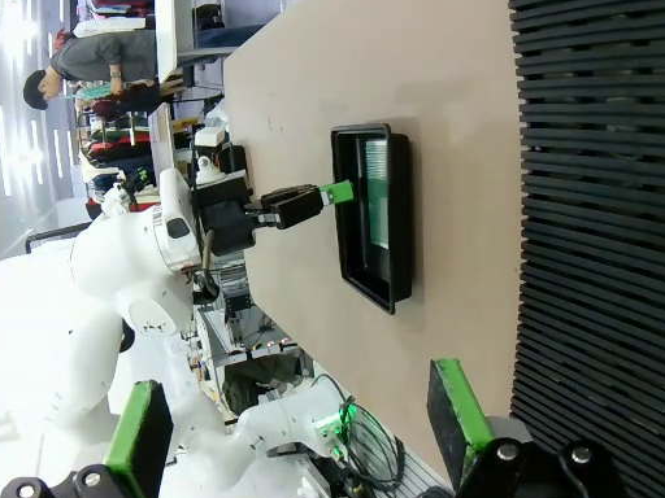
Query: Work out how far the point at (305, 497) is from the point at (247, 339). Measure in m. Leave out the unit.
Result: 2.10
Query: For this image, determine the depth of the point at (9, 230). Measure in m. Leave out the unit.
Result: 4.14
Query: What's the 3D distance the point at (472, 489) to the point at (138, 142)? Measure in m. Leave out the unit.
Result: 3.81
Query: Is the camera more than 7.6 metres away from the point at (14, 397)?
Result: no
Query: Compared with the point at (247, 339), is the point at (56, 158) farther from the camera?
Result: yes
